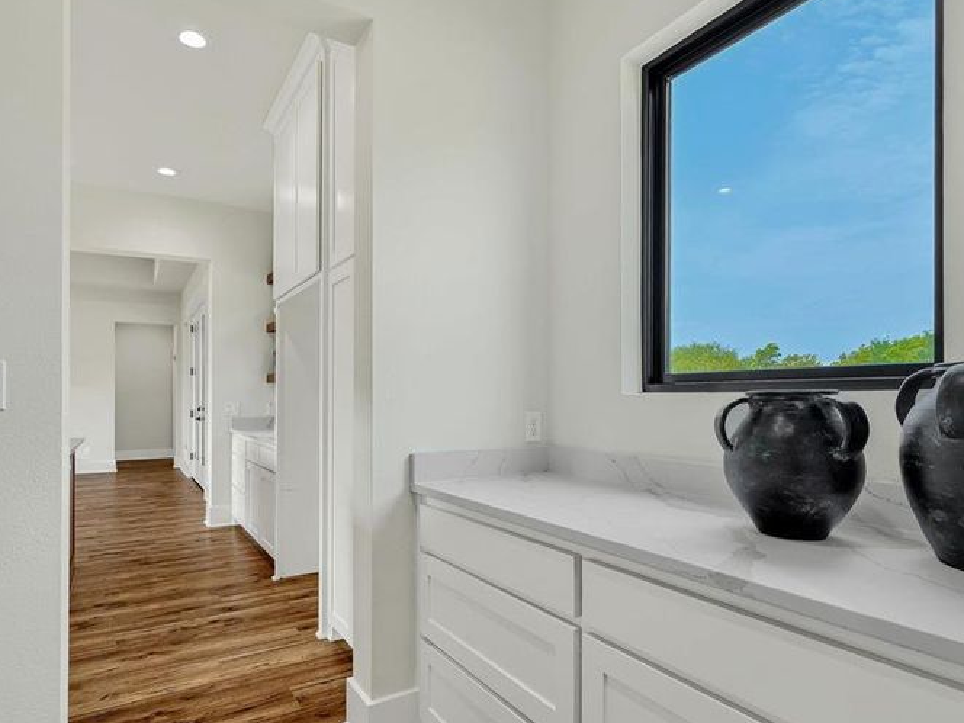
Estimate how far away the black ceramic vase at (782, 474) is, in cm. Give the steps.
Opposite edges: (715, 435), (869, 435)
Physical size ≈ 29.7 cm
Apparent size = 869 - 715 = 154 px
Focal length ≈ 550 px
Distance = focal length · physical size / apparent size = 550 · 29.7 / 154 = 106.1 cm
